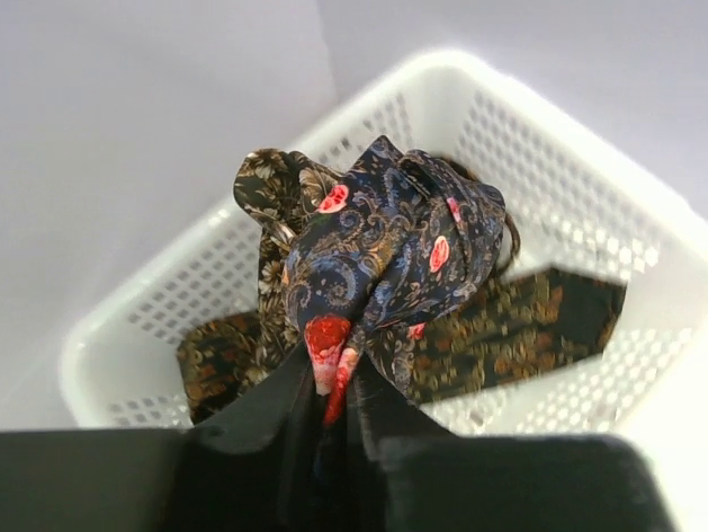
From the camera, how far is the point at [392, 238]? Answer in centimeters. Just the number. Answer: 12.7
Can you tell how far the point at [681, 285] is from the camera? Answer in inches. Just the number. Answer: 10.2
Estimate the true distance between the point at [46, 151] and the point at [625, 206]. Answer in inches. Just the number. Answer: 12.6
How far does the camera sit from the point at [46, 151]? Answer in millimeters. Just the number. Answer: 208
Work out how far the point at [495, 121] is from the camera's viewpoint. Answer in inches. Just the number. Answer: 12.2
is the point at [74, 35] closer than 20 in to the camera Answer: Yes
